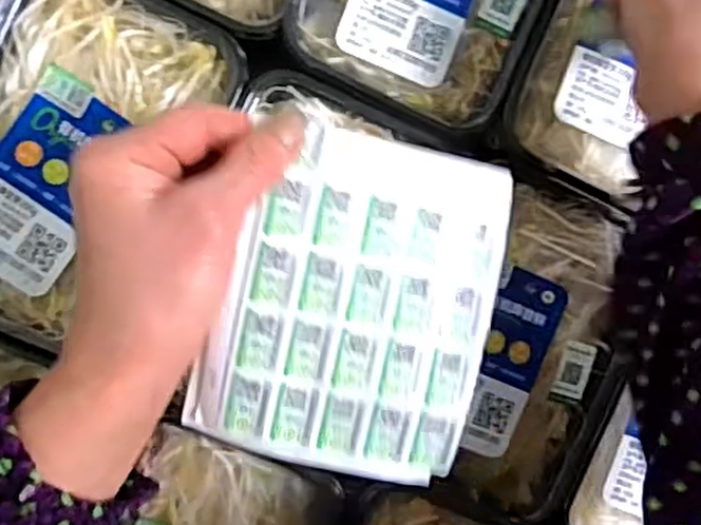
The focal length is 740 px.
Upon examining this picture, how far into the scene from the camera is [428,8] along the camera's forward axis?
38.5 centimetres

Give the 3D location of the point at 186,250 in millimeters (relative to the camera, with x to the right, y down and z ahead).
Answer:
(-58, -4, 261)

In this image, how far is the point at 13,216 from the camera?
365 millimetres

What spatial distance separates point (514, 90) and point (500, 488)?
22.0 cm

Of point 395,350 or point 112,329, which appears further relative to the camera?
point 395,350

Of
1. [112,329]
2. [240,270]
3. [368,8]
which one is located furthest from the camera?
[368,8]

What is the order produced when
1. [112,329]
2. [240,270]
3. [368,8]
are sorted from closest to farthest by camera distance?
[112,329] < [240,270] < [368,8]

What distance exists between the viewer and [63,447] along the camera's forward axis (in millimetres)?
260

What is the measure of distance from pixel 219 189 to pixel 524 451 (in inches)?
9.39

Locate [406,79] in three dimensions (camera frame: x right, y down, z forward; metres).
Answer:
(0.030, -0.096, 0.387)

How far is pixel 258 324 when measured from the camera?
12.00 inches

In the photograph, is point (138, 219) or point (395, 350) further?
point (395, 350)

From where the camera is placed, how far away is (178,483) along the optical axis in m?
0.39

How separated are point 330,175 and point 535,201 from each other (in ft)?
0.47

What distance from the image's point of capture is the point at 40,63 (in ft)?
1.22

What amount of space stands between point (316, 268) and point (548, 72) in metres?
0.19

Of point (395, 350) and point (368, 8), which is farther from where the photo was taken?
point (368, 8)

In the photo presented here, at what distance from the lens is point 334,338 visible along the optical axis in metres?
0.31

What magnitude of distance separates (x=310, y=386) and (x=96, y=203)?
114mm

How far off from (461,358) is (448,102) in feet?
0.49

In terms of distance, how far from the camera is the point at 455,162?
314 millimetres

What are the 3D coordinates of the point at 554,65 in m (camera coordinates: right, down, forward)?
(0.110, -0.106, 0.398)

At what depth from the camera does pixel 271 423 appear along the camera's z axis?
12.22 inches
